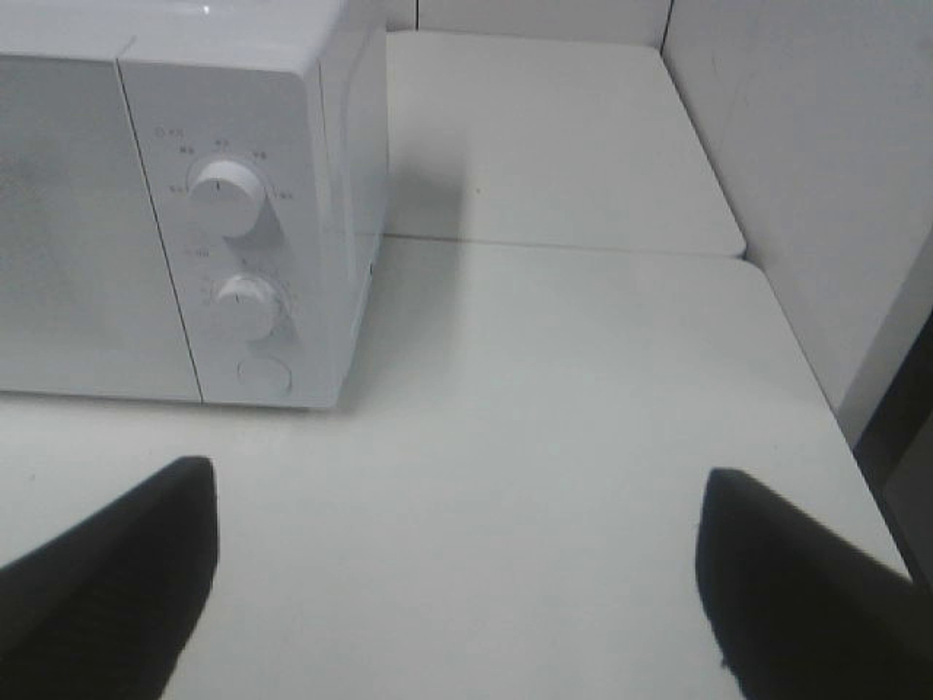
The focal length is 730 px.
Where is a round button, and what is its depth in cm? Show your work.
Position in the image: (225, 188)
Edges: (227, 159), (227, 236)
Apparent span = 236 - 159 = 77 px
Real span ≈ 4.0 cm
Distance = focal length × real span / apparent span = 730 × 4.0 / 77 = 37.9 cm
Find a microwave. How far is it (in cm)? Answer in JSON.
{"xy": [196, 153], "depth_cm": 37.0}
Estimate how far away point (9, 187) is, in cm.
38.0
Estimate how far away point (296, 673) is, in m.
0.369
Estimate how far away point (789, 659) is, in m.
0.099
